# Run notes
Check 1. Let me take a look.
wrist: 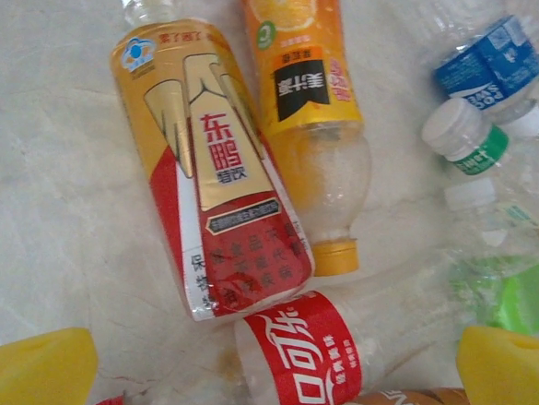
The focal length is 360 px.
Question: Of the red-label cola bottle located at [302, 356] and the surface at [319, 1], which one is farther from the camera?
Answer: the surface at [319, 1]

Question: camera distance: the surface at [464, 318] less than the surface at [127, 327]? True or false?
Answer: false

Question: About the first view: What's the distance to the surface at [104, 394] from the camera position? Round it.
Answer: approximately 0.19m

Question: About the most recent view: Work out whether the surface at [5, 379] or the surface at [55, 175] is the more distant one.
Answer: the surface at [55, 175]

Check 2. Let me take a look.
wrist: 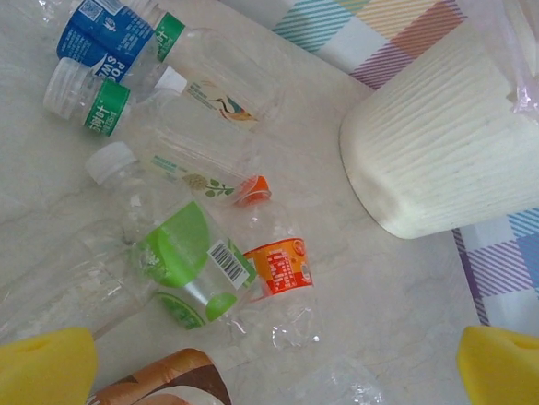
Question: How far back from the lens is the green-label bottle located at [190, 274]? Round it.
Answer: approximately 0.24m

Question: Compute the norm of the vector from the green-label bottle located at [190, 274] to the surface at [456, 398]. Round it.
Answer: approximately 0.43m

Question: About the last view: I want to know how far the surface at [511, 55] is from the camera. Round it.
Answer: approximately 0.32m

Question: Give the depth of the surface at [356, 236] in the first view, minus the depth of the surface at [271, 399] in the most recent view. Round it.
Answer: -0.04m

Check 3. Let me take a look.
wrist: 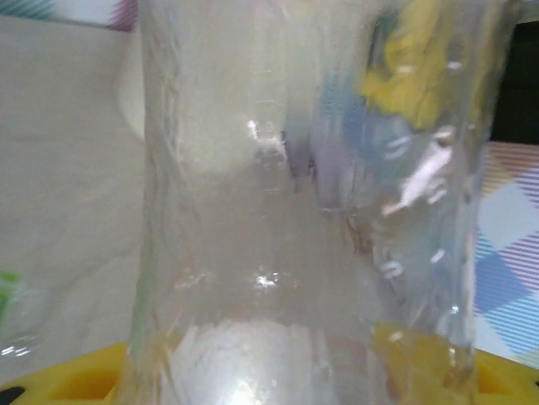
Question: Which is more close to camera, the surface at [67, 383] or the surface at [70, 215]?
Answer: the surface at [67, 383]

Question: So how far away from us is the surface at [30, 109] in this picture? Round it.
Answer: approximately 0.39m

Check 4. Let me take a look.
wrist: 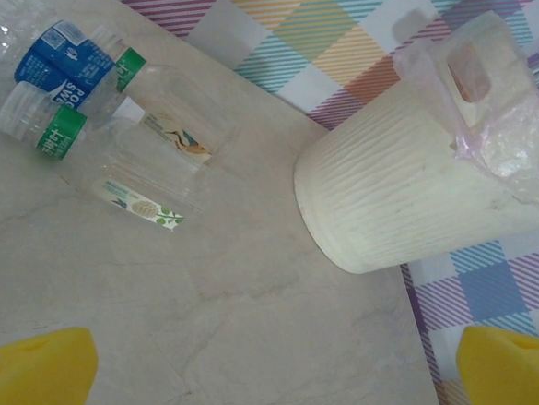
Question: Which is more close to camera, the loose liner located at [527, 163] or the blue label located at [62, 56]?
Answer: the blue label

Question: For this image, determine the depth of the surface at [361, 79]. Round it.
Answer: approximately 0.61m

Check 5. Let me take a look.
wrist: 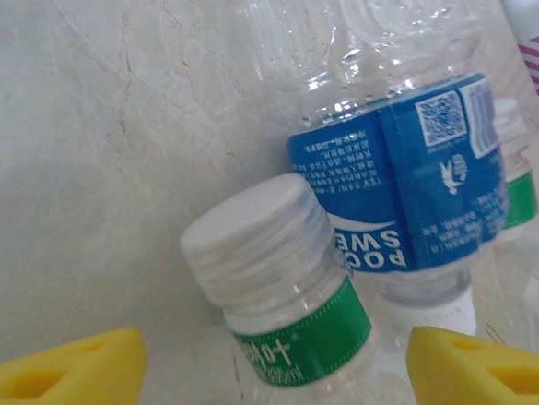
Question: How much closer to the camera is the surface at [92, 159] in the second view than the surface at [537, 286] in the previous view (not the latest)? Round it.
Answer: 0.34m

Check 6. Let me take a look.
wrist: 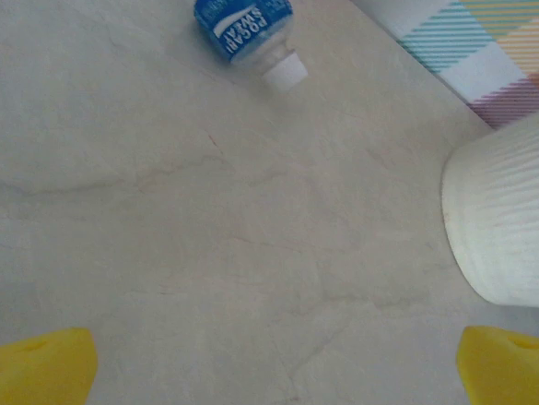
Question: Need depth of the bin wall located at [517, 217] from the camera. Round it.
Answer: approximately 0.36m

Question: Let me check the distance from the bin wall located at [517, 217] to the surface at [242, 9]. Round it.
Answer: approximately 0.33m

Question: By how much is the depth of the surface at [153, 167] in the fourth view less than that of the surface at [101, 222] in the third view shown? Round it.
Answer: 0.07m

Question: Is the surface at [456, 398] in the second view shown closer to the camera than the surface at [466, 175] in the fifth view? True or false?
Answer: false

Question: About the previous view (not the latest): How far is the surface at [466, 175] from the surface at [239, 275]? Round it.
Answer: approximately 0.06m

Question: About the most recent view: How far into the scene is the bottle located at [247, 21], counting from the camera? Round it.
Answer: approximately 0.24m

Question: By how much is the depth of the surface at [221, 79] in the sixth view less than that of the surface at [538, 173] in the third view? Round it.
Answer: 0.25m

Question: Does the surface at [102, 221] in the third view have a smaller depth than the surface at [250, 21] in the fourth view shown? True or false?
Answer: true

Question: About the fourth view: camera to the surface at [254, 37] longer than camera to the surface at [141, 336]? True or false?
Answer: true

